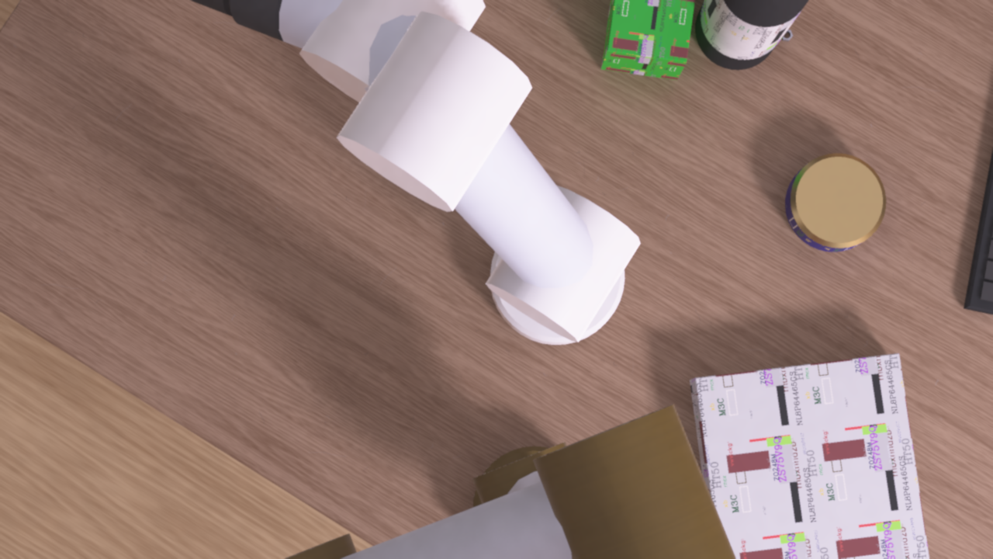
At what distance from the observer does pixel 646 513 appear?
2.836 feet

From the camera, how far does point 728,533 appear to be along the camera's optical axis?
1453 mm

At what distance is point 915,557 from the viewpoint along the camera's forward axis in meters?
1.45

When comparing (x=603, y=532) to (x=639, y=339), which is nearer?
(x=603, y=532)

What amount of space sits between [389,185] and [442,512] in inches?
11.65

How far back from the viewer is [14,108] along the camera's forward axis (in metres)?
1.52

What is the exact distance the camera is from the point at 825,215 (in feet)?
4.88

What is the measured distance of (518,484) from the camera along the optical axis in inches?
51.61

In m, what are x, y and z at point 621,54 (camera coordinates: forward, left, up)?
(1.473, -0.108, 0.196)

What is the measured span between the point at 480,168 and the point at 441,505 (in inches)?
17.93

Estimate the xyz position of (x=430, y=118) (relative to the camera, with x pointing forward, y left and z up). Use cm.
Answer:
(106.3, 4.2, 10.1)

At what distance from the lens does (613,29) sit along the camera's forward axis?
146.8cm

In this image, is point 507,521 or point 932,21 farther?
point 932,21

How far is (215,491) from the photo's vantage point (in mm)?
2166

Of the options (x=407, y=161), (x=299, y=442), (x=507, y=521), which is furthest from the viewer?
(x=299, y=442)

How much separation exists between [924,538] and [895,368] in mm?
148

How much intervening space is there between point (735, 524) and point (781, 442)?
0.266 ft
